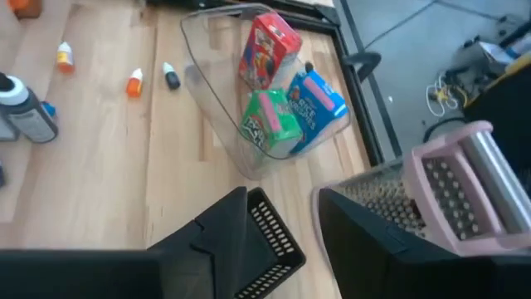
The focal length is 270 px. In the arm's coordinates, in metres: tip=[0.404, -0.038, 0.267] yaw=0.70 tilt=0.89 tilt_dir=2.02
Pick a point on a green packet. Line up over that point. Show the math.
Green packet: at (270, 127)
Where the gripper would land: (207, 264)
Offset right in the image ≈ 0.044 m
Offset up in the image ≈ 0.138 m
Image right, in the arm's axes = (cos(yaw), sin(yaw)) = (cos(0.70), sin(0.70)) = (0.765, 0.644)
Image up, in the arm's axes = (-sin(yaw), cos(yaw)) = (-0.644, 0.765)
Move = offset right × image right + offset up × image up = 0.044 × (0.765, 0.644) + 0.138 × (-0.644, 0.765) = (-0.055, 0.134) m
Goal = tip + move = (0.404, -0.038) + (-0.055, 0.134) = (0.349, 0.096) m
Distance to move = √((-0.055)² + 0.134²) = 0.145 m
Lined up before the move (within 0.02 m)? 0.145 ≥ 0.02, so no
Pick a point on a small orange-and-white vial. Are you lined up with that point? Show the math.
Small orange-and-white vial: at (133, 90)
Where the gripper would land: (207, 264)
Offset right in the image ≈ -0.135 m
Offset up in the image ≈ 0.237 m
Image right, in the arm's axes = (cos(yaw), sin(yaw)) = (cos(0.70), sin(0.70)) = (0.765, 0.644)
Image up, in the arm's axes = (-sin(yaw), cos(yaw)) = (-0.644, 0.765)
Move = offset right × image right + offset up × image up = -0.135 × (0.765, 0.644) + 0.237 × (-0.644, 0.765) = (-0.256, 0.094) m
Goal = tip + move = (0.404, -0.038) + (-0.256, 0.094) = (0.148, 0.056) m
Distance to move = √((-0.256)² + 0.094²) = 0.273 m
Lined up (within 0.02 m)? 0.273 ≥ 0.02, so no
